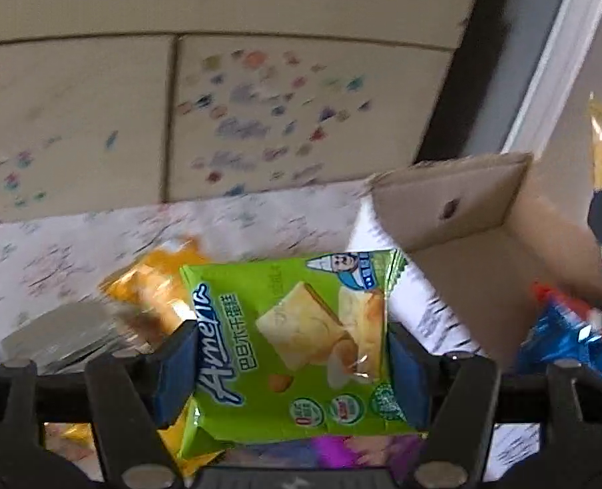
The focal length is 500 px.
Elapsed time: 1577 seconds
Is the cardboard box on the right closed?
No, it's open.
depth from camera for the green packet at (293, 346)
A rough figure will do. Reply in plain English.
As far as I can tell, the green packet at (293, 346) is 14 centimetres from the camera.
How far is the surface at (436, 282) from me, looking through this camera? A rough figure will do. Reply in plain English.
The surface at (436, 282) is at a depth of 38 centimetres.
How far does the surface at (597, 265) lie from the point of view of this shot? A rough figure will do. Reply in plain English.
Along the camera's viewing axis, the surface at (597, 265) is 37 centimetres out.
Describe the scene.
A gripper holds a packaged snack in front of the camera, above a floral-patterned surface with other shiny wrapped items on it. An open cardboard box with a blue and red package inside is on the right. Behind them are pale panels dotted with small colorful stickers or marks.
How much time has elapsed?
1577 seconds have elapsed.
